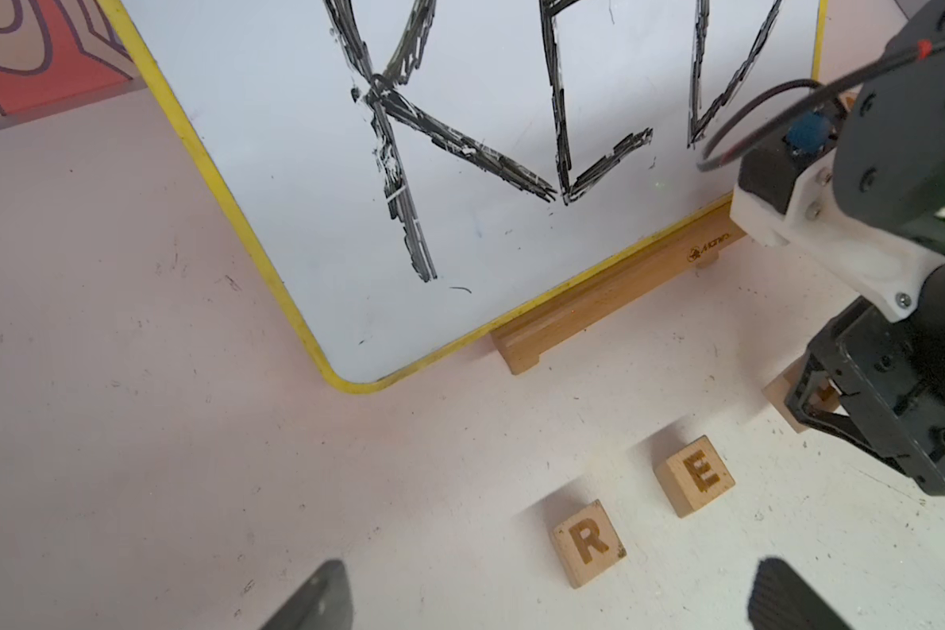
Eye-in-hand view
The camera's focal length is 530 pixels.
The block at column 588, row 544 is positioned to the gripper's right.
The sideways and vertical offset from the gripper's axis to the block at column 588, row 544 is 2.0 centimetres to the right and 15.5 centimetres down.
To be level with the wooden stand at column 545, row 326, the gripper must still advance 21.6 centimetres.
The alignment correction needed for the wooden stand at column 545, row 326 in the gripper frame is 0.3 centimetres to the left and 7.4 centimetres down.
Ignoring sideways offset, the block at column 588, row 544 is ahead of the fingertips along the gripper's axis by 13.6 centimetres.
